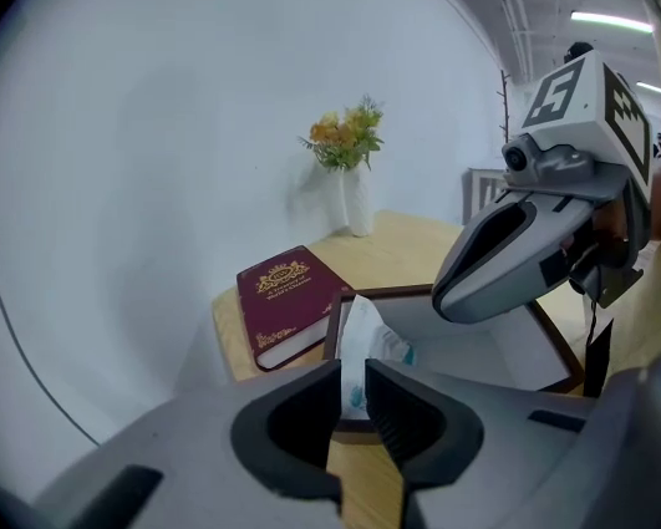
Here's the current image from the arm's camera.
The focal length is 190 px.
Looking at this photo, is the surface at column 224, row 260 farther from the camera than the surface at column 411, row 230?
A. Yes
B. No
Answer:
B.
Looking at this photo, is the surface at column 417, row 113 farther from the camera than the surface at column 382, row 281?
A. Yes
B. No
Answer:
A.
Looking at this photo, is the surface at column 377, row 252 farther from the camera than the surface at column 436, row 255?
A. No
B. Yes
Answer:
B.
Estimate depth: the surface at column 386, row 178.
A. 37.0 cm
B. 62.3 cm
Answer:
B.
